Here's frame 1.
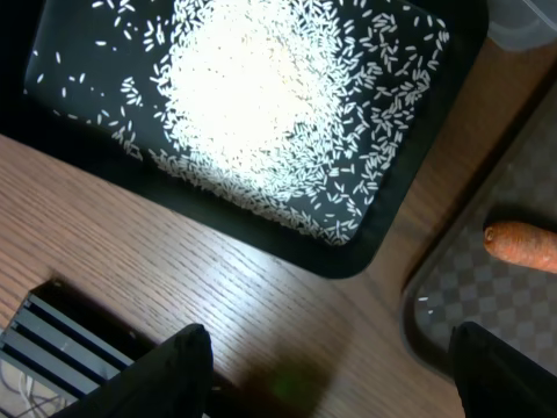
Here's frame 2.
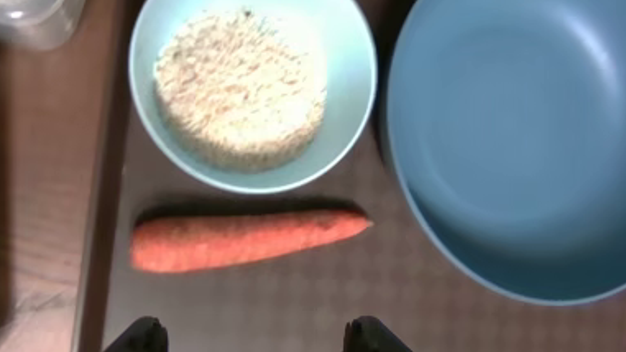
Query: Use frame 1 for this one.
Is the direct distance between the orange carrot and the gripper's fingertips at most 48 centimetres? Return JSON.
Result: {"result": true}
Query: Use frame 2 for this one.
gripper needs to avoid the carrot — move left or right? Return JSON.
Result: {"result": "right"}
